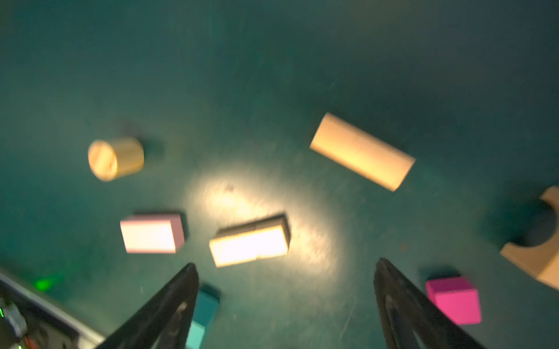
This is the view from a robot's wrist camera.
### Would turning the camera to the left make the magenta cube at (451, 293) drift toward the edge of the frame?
yes

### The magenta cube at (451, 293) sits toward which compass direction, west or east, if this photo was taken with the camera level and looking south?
west

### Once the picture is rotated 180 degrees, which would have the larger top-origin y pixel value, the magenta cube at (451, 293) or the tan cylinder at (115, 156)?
the tan cylinder

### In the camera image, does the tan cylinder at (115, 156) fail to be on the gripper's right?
yes

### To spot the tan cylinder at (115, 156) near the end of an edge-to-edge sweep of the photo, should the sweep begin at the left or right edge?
right

